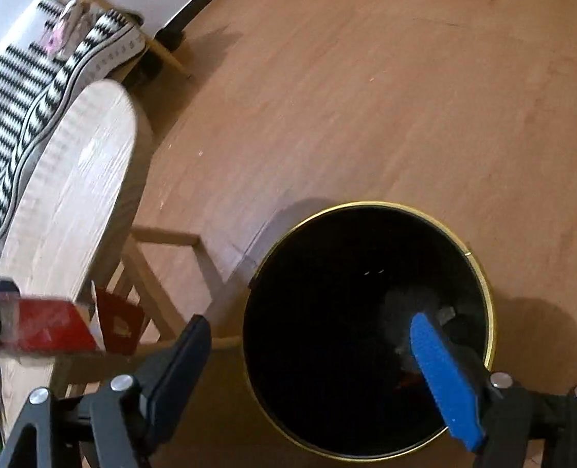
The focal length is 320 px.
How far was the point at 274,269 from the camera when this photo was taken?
329mm

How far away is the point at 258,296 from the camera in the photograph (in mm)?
321

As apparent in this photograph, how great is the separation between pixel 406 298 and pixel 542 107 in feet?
1.63

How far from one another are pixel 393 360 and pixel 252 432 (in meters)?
0.35

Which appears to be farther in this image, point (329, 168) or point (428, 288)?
point (329, 168)

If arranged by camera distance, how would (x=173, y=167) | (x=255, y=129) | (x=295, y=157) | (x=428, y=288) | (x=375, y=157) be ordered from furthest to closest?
(x=173, y=167) → (x=255, y=129) → (x=295, y=157) → (x=375, y=157) → (x=428, y=288)

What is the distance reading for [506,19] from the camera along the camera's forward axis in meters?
0.54

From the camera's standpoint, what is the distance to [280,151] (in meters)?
0.76

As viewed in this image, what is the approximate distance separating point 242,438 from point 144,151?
1.961 feet

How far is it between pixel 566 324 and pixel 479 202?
26.4 centimetres

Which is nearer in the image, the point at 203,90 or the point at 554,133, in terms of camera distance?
the point at 554,133

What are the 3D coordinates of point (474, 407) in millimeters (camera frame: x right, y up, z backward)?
(46, -44, -60)

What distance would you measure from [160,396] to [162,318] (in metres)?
0.37

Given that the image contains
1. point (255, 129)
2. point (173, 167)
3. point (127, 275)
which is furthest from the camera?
point (173, 167)

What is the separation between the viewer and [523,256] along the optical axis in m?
0.40

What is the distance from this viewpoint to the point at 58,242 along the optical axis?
8.55 inches

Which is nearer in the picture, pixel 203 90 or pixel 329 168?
pixel 329 168

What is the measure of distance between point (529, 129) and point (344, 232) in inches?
18.34

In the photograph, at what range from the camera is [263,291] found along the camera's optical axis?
0.33 metres

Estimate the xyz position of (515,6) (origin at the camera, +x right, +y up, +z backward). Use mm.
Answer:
(627, 659, -531)

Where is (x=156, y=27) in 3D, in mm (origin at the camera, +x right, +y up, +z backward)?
(-853, 1279, -1519)

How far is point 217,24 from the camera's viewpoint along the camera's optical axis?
4.406ft

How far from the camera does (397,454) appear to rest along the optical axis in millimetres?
193
